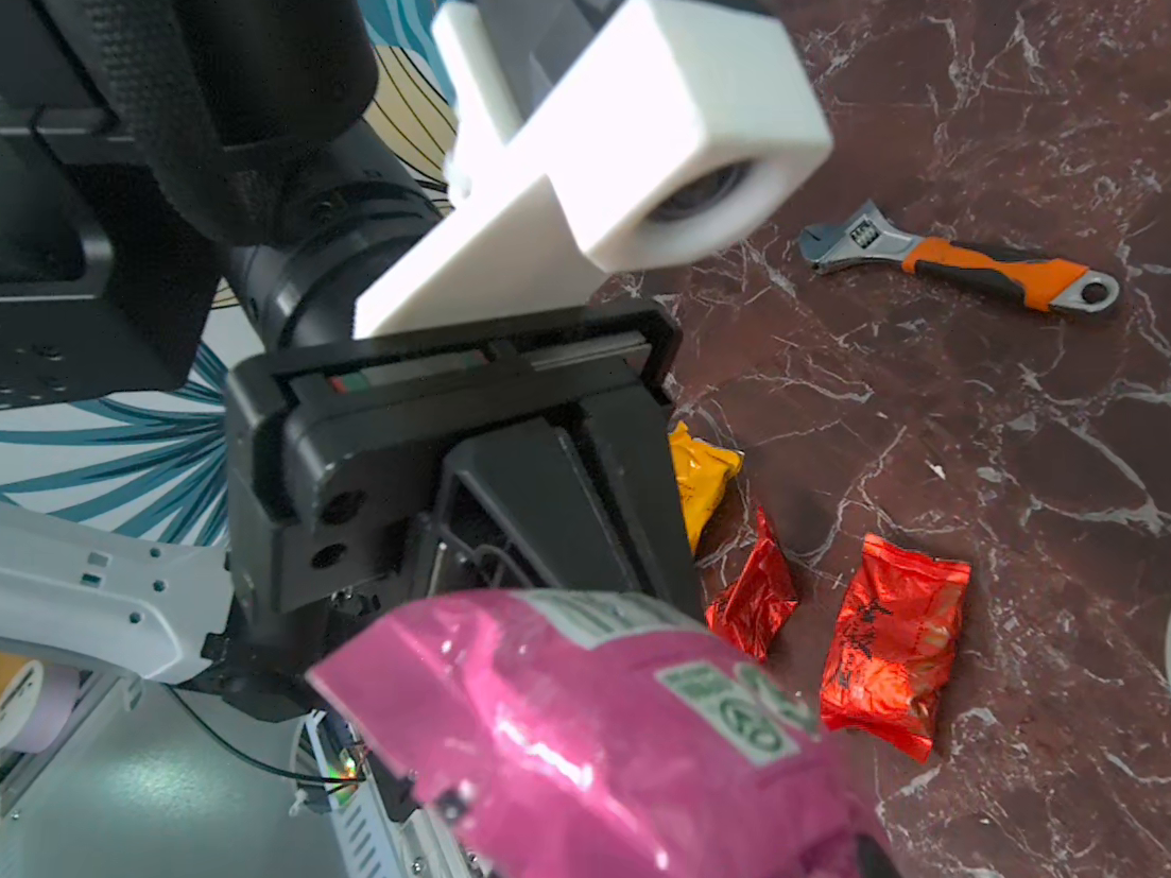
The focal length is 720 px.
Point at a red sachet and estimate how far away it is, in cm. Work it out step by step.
Pixel: (898, 618)
Opposite edges: (872, 734), (917, 553)
Span in the image = √((917 − 872)² + (734 − 553)²) = 187 px
Real span ≈ 8.7 cm
Depth = focal length × real span / span in the image = 720 × 8.7 / 187 = 33.5 cm
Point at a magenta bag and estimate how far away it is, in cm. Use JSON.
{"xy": [615, 755], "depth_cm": 7.1}
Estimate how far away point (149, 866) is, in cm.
58.3
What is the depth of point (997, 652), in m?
0.345
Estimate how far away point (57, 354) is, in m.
0.180
